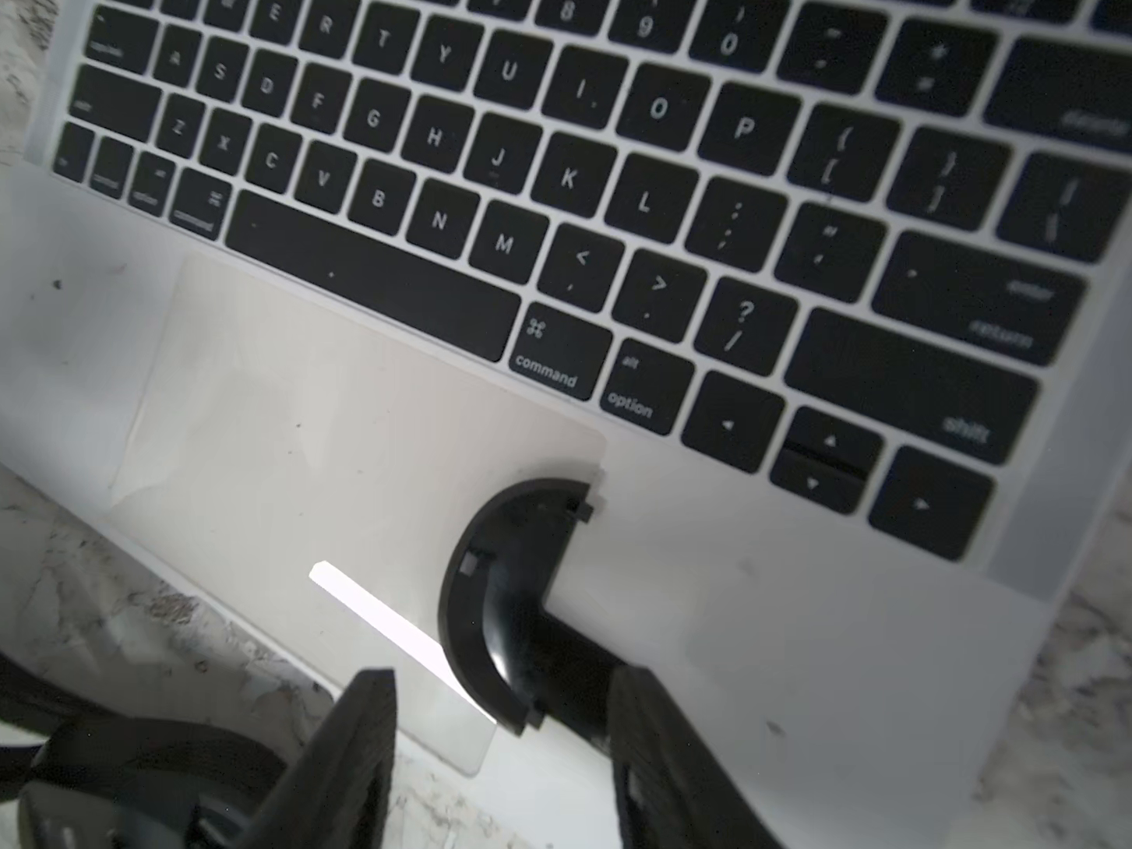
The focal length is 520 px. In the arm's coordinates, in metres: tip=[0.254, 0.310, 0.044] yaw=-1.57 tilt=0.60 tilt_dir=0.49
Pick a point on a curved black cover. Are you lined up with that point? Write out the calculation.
Curved black cover: pixel (498, 582)
Going straight down, the gripper lands at: (547, 650)
Gap right in the picture ≈ -0.012 m
Gap up in the picture ≈ 0.014 m
Picture right, in the arm's axes = (cos(yaw), sin(yaw)) = (cos(-1.57), sin(-1.57)) = (0.001, -1.000)
Picture up, in the arm's axes = (-sin(yaw), cos(yaw)) = (1.000, 0.001)
Move = gap right × picture right + gap up × picture up = -0.012 × (0.001, -1.000) + 0.014 × (1.000, 0.001) = (0.014, 0.012) m
Goal = tip + move = (0.254, 0.310) + (0.014, 0.012) = (0.268, 0.322) m
Distance to move = √(0.014² + 0.012²) = 0.018 m
Lined up (within 0.02 m)? 0.018 < 0.02, so yes
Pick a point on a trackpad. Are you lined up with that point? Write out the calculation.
Trackpad: pixel (305, 443)
Going straight down, the gripper lands at: (547, 650)
Gap right in the picture ≈ -0.069 m
Gap up in the picture ≈ 0.044 m
Picture right, in the arm's axes = (cos(yaw), sin(yaw)) = (cos(-1.57), sin(-1.57)) = (0.001, -1.000)
Picture up, in the arm's axes = (-sin(yaw), cos(yaw)) = (1.000, 0.001)
Move = gap right × picture right + gap up × picture up = -0.069 × (0.001, -1.000) + 0.044 × (1.000, 0.001) = (0.044, 0.069) m
Goal = tip + move = (0.254, 0.310) + (0.044, 0.069) = (0.298, 0.379) m
Distance to move = √(0.044² + 0.069²) = 0.082 m
Lined up (within 0.02 m)? 0.082 ≥ 0.02, so no
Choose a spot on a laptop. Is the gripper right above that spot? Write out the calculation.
Laptop: pixel (546, 146)
Going straight down, the gripper lands at: (547, 650)
Gap right in the picture ≈ -0.001 m
Gap up in the picture ≈ 0.111 m
Picture right, in the arm's axes = (cos(yaw), sin(yaw)) = (cos(-1.57), sin(-1.57)) = (0.001, -1.000)
Picture up, in the arm's axes = (-sin(yaw), cos(yaw)) = (1.000, 0.001)
Move = gap right × picture right + gap up × picture up = -0.001 × (0.001, -1.000) + 0.111 × (1.000, 0.001) = (0.111, 0.001) m
Goal = tip + move = (0.254, 0.310) + (0.111, 0.001) = (0.365, 0.311) m
Distance to move = √(0.111² + 0.001²) = 0.111 m
Lined up (within 0.02 m)? 0.111 ≥ 0.02, so no
